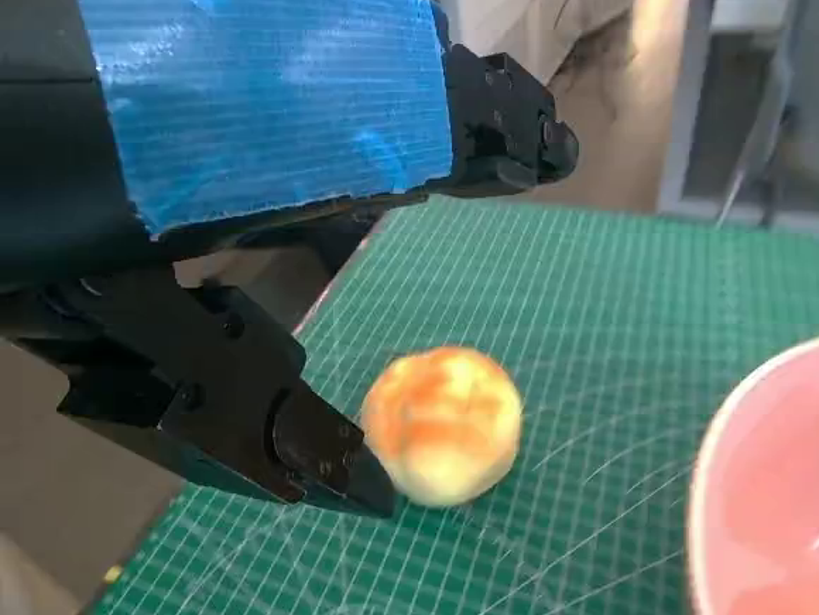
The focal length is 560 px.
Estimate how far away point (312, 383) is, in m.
0.328
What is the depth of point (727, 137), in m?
1.372
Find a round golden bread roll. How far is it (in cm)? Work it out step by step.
Pixel: (441, 424)
Edges: (404, 356), (487, 488)
Apparent size = sqrt((487 - 404)**2 + (488 - 356)**2) = 156 px
Physical size ~ 7.5 cm
Distance from the camera = focal length * physical size / apparent size = 560 * 7.5 / 156 = 26.9 cm
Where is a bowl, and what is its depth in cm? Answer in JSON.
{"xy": [806, 491], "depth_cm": 21.2}
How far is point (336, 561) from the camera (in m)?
0.248
